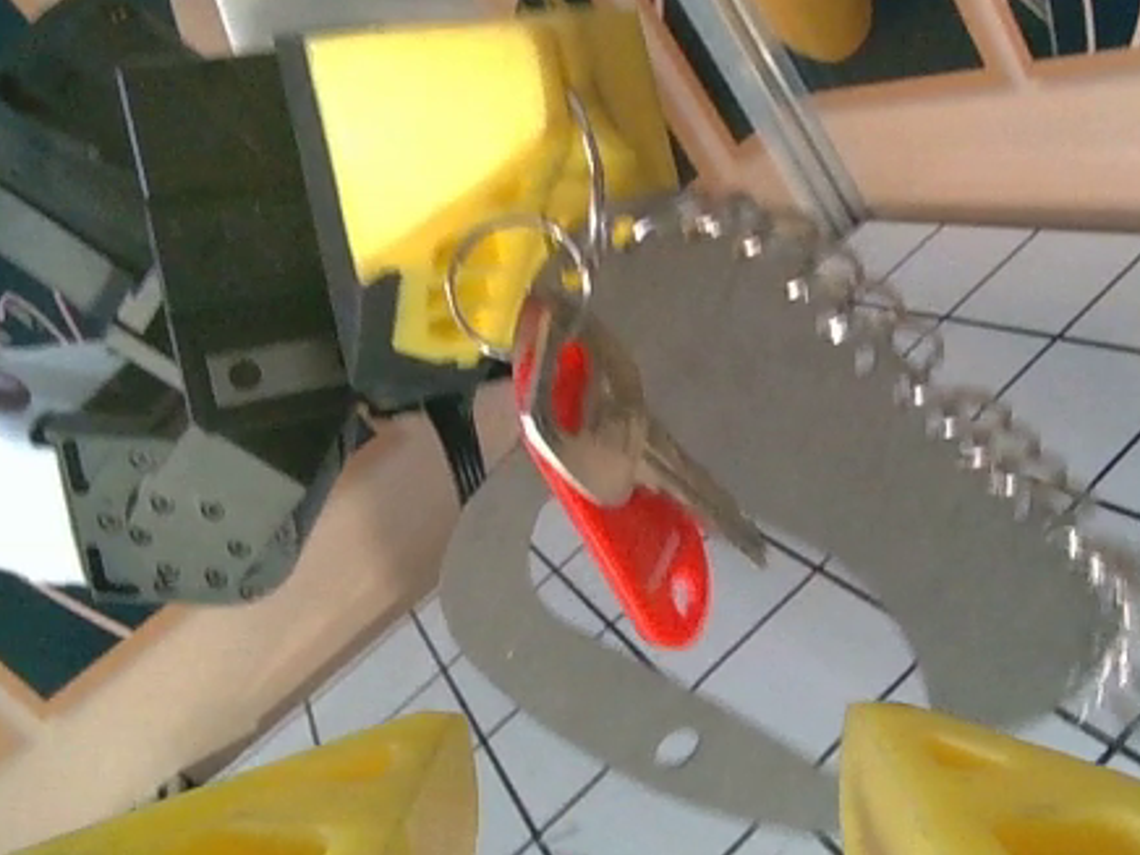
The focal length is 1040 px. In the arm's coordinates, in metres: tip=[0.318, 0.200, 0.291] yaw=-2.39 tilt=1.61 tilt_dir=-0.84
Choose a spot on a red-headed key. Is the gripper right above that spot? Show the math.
Red-headed key: pixel (628, 524)
Going straight down, the gripper lands: below the picture
Error right in the picture ≈ -0.004 m
Error up in the picture ≈ 0.045 m
Picture right, in the arm's axes = (cos(yaw), sin(yaw)) = (cos(-2.39), sin(-2.39)) = (-0.731, -0.683)
Picture up, in the arm's axes = (-sin(yaw), cos(yaw)) = (0.683, -0.731)
Move = error right * picture right + error up * picture up = -0.004 * (-0.731, -0.683) + 0.045 * (0.683, -0.731) = (0.034, -0.030) m
Goal = tip + move = (0.318, 0.200) + (0.034, -0.030) = (0.352, 0.170) m
Distance to move = sqrt(0.034^2 + (-0.030)^2) = 0.045 m
Lined up (within 0.02 m)? 0.045 >= 0.02, so no
